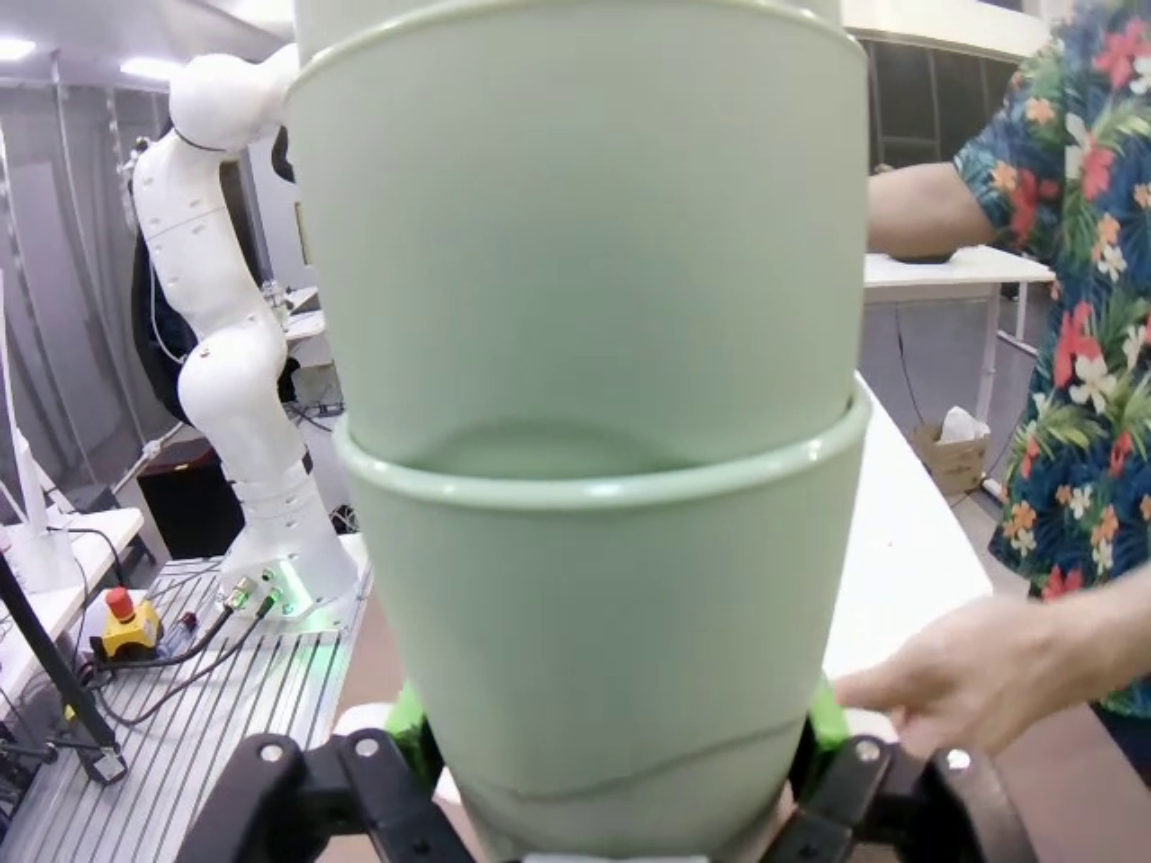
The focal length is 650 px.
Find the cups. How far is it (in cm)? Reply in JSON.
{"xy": [585, 452], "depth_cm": 6.5}
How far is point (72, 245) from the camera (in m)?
3.023
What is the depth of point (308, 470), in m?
0.824
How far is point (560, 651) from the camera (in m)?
0.073
